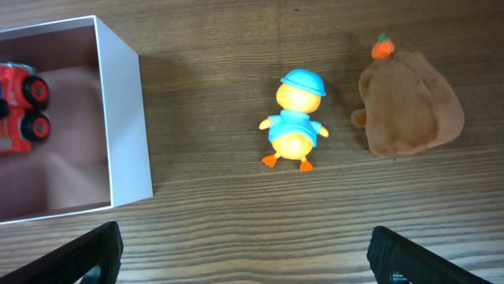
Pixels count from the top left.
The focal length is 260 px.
Q: Would a sleeve tailored to the blue cap at x=302, y=78 be too loose on the brown plush?
A: no
Q: Is this statement true or false: the blue cap at x=302, y=78 is smaller than the brown plush in real life?
A: true
Q: If the robot shifts sideways to the camera's right, does it go away from or toward the brown plush?
A: toward
Q: If the blue cap at x=302, y=78 were knocked directly away from the brown plush, would it slide toward the right or left edge of the picture?
A: left
